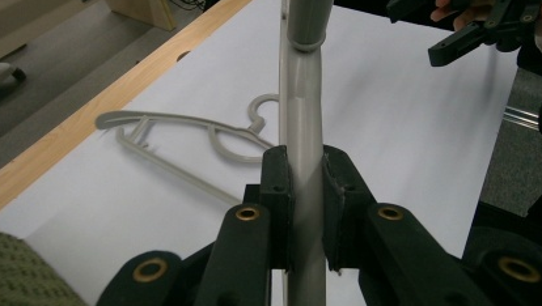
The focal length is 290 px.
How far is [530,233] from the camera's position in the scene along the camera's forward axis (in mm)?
416

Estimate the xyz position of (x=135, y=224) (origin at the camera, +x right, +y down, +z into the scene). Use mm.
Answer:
(-161, 85, 338)

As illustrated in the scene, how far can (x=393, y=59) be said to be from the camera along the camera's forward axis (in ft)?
1.51

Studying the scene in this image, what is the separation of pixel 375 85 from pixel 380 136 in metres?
0.10

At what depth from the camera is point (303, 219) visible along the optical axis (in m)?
0.09

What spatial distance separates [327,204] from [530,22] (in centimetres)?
25.6

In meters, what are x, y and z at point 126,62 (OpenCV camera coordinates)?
(-0.781, -0.492, 1.534)

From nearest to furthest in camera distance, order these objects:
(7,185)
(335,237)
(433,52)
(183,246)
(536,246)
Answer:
(335,237)
(433,52)
(183,246)
(536,246)
(7,185)

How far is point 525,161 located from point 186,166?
1.16 meters

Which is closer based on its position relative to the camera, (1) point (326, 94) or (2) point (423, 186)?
(2) point (423, 186)

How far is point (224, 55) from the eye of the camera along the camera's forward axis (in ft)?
1.66

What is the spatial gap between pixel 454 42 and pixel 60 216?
18.31 inches

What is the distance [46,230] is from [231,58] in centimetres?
36.5

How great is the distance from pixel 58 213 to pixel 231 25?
0.43 m

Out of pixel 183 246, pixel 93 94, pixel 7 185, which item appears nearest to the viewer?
pixel 183 246

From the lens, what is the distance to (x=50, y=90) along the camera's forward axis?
4.760 ft

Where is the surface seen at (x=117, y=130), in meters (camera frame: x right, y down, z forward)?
(-0.219, -0.033, 0.405)

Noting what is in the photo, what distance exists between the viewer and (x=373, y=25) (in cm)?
51.6

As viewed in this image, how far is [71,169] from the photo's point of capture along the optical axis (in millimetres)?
393

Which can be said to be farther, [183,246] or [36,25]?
[36,25]

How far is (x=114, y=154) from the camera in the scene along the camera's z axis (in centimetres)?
40.1

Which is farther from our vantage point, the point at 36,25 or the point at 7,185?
the point at 36,25

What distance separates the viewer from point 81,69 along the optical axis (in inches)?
60.12
